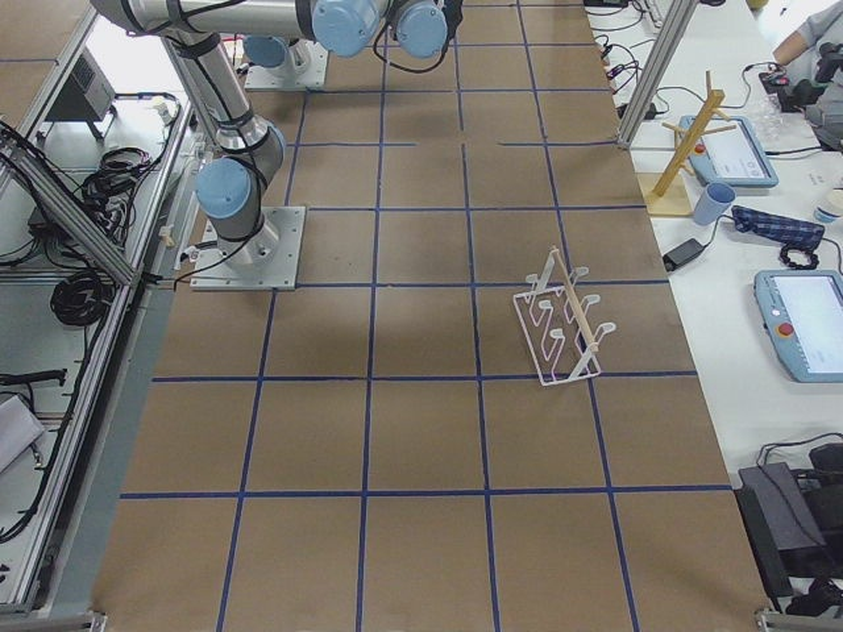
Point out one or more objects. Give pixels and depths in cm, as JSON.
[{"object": "white wire cup rack", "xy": [557, 337], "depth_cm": 94.7}, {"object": "blue cup on desk", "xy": [717, 198], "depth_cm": 130.5}, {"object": "aluminium frame post", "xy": [643, 99], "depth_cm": 126.8}, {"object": "black beaded bracelet", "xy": [814, 261], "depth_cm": 129.3}, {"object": "blue checked cloth", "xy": [785, 229], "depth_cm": 131.0}, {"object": "wooden mug tree stand", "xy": [672, 192], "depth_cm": 140.0}]
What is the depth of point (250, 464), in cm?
97.5
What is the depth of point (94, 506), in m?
1.69
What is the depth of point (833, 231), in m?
1.34
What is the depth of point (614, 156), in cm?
139.3
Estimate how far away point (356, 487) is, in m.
0.95
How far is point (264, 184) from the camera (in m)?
1.10
